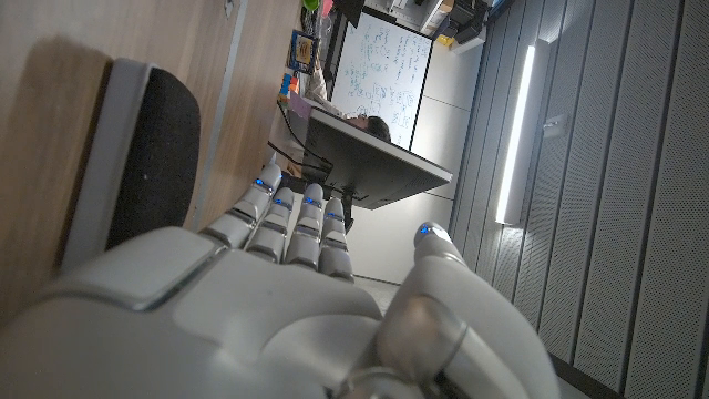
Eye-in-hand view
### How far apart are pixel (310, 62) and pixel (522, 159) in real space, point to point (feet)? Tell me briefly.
About 5.4 feet apart.

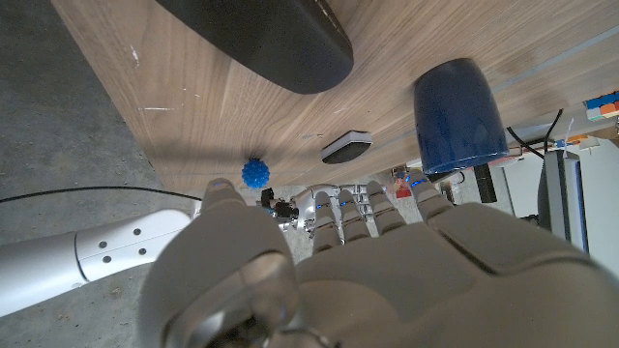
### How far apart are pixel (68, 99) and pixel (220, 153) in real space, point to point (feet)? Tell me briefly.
About 1.9 feet apart.

